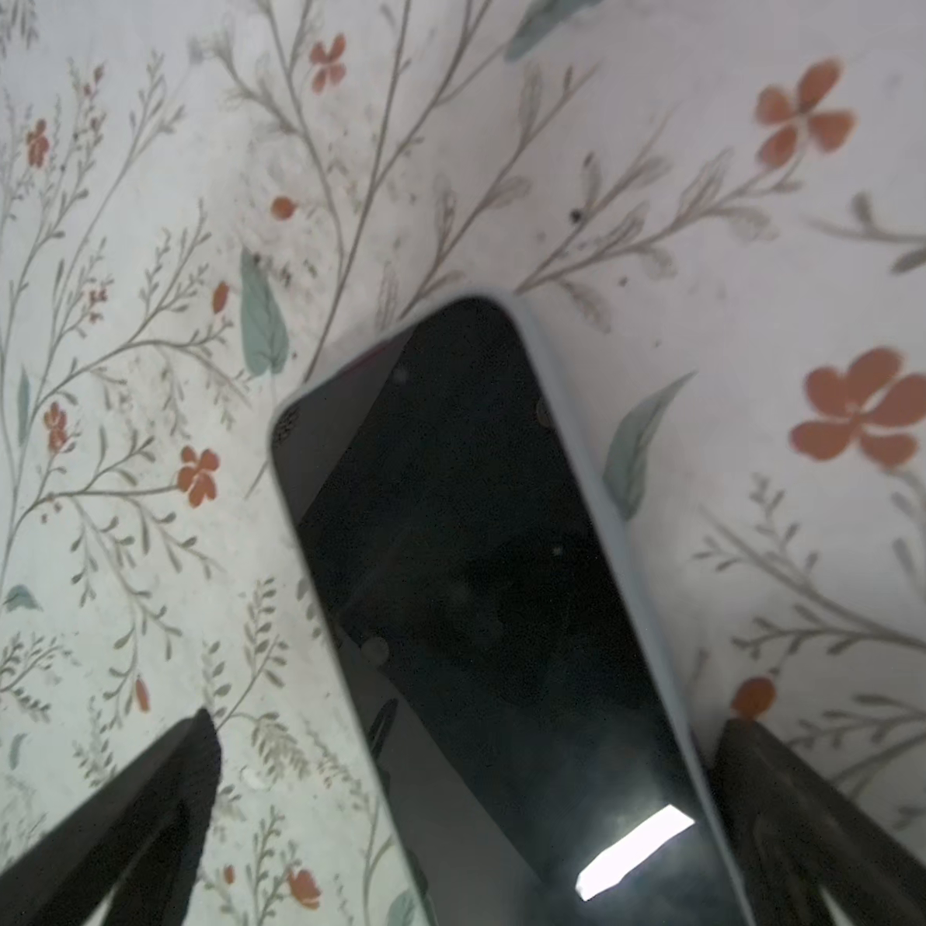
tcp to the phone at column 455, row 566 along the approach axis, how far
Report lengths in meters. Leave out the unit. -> 0.028
